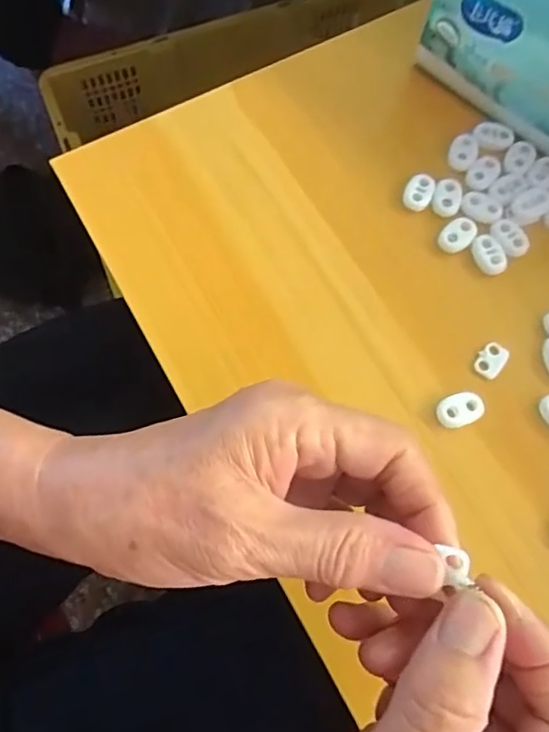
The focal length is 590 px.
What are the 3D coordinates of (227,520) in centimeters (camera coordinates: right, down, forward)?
(-1.4, 4.5, 17.3)

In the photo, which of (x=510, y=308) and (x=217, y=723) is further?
(x=217, y=723)

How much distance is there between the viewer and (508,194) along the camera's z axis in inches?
12.53

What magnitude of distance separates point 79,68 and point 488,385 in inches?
25.32

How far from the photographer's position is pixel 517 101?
1.025 ft

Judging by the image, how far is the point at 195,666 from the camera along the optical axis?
0.382 m

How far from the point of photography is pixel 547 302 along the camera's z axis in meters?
0.304

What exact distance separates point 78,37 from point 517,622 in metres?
0.964

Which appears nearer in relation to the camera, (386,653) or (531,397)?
(386,653)

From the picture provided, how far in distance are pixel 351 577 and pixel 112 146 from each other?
0.871 ft

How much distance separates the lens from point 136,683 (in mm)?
373

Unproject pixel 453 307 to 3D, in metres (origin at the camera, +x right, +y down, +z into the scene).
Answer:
(0.093, -0.030, 0.304)

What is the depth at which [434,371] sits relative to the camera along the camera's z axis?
29.4cm

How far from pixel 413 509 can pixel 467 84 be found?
256 millimetres

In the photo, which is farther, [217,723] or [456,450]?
[217,723]

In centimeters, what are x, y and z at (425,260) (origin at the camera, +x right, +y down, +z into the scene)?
(8.0, -5.6, 31.2)

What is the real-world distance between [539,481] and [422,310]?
10.0 centimetres

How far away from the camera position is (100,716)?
0.359 m

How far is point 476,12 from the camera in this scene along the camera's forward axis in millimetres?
293

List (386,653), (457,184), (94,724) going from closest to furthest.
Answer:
(386,653) → (457,184) → (94,724)

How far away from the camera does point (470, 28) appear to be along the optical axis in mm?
300

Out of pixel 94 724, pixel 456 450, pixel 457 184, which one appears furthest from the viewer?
pixel 94 724

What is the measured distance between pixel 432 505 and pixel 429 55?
0.875 ft
